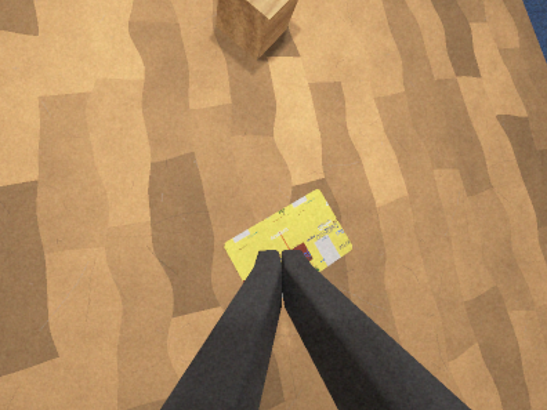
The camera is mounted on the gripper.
Q1. depth of the cube @ <256, 2>
Report lengths in centimetres. Tell me briefly.
A1. Maybe 17.8 cm.

Q2. depth of the card @ <293, 231>
Report lengths in centimetres. Tell me briefly.
A2. Maybe 20.8 cm.

Q3. depth of point <354, 187>
Report lengths in centimetres. Tell me briefly.
A3. Maybe 22.7 cm.

Q4. depth of point <184, 239>
Report lengths in centimetres. Tell me briefly.
A4. Maybe 18.7 cm.

Q5. depth of point <125, 238>
Report lengths in centimetres. Tell me briefly.
A5. Maybe 17.8 cm.

